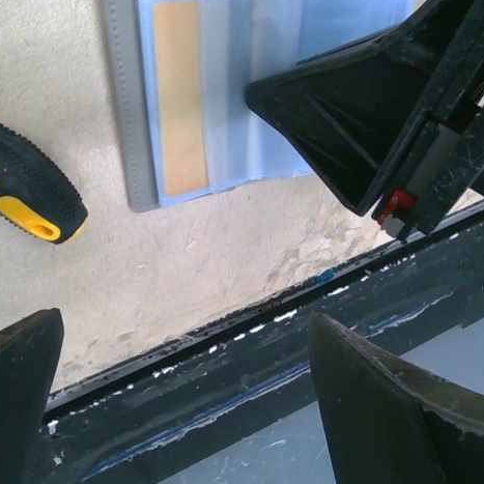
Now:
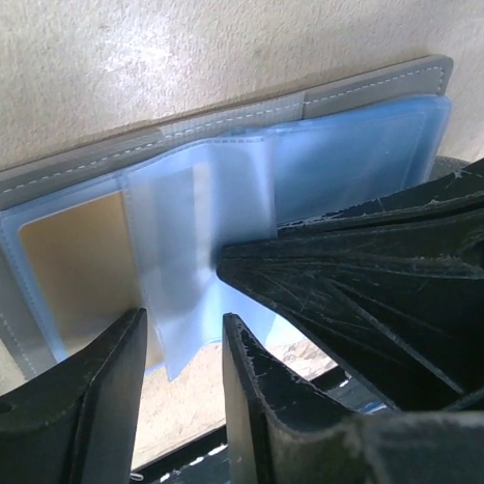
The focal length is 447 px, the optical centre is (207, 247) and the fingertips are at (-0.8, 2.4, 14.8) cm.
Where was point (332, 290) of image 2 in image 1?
[312, 103]
